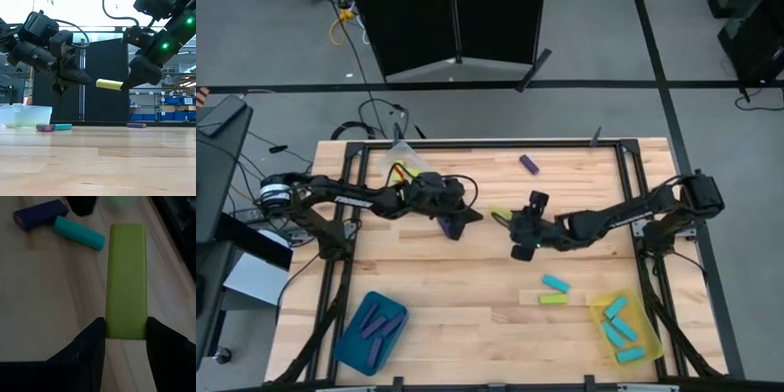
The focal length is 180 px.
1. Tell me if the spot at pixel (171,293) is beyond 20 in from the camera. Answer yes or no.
no
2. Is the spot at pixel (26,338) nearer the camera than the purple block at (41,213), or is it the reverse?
Of the spot at pixel (26,338) and the purple block at (41,213), the lower depth value goes to the spot at pixel (26,338).
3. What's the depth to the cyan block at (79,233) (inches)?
In this image, the depth of the cyan block at (79,233) is roughly 10.1 in.
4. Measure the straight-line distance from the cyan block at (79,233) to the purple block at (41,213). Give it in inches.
The distance of the cyan block at (79,233) from the purple block at (41,213) is about 2.2 in.
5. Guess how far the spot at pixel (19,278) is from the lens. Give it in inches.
The image puts the spot at pixel (19,278) at a depth of 8.1 in.
